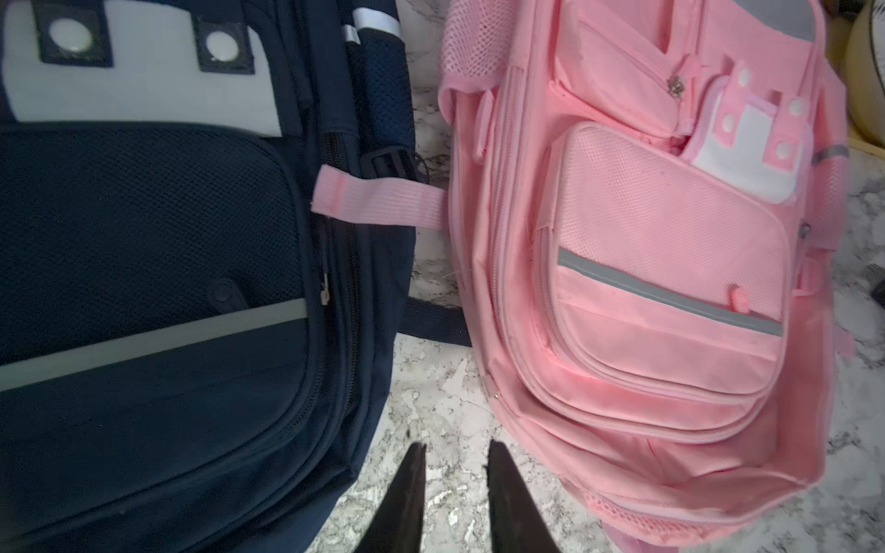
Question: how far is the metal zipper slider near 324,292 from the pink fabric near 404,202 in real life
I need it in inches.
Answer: 2.5 inches.

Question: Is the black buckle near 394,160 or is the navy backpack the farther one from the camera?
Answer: The black buckle.

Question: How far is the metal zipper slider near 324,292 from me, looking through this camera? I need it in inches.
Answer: 6.3 inches.

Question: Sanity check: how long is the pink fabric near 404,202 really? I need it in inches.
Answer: 2.9 inches.

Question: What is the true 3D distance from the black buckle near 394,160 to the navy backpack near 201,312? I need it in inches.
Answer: 4.7 inches.

